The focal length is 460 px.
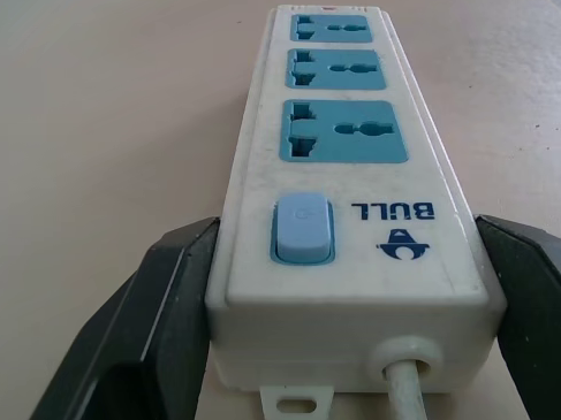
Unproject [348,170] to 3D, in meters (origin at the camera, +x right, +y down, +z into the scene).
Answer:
(0.017, -0.010, 0.110)

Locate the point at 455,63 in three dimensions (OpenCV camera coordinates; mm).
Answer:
(89, -74, 223)

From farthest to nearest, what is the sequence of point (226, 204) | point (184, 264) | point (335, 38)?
point (335, 38) → point (226, 204) → point (184, 264)

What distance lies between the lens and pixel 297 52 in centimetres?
16.9

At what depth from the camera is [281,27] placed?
191mm

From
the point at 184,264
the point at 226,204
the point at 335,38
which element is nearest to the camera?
the point at 184,264

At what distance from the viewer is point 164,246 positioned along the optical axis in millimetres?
83

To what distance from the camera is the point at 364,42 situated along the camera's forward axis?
174mm

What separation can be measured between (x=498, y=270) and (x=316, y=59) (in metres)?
0.105

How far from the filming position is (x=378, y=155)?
0.114 meters

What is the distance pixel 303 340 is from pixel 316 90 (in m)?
0.084

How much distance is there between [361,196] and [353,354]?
34mm

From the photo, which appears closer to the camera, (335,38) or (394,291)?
(394,291)

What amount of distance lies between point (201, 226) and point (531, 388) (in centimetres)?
6.8

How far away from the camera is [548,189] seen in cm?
14.9

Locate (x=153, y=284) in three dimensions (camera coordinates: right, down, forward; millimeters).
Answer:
(-20, 12, 72)

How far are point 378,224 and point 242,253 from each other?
1.13 inches

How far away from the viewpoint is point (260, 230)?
96 mm

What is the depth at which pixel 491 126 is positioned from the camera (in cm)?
18.1

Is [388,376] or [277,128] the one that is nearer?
[388,376]

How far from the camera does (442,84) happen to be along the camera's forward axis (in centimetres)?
21.0

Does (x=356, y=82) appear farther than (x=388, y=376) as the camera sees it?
Yes
